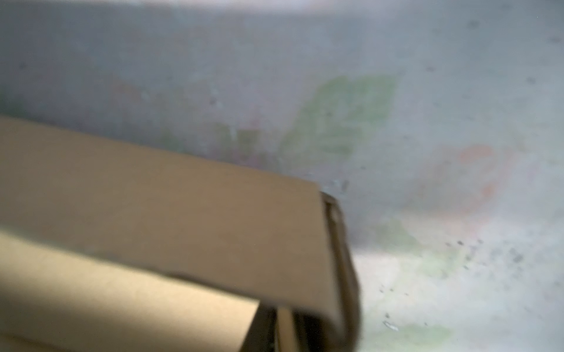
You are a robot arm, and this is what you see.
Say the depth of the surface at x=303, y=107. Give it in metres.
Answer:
about 0.083 metres
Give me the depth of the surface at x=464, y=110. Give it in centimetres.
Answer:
about 7.9 centimetres
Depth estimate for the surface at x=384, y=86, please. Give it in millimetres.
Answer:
about 78 millimetres
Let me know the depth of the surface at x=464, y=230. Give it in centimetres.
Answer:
about 9.8 centimetres
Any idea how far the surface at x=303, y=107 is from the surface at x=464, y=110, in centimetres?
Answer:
about 6.4 centimetres
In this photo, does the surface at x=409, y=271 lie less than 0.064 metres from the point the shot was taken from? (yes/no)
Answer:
no
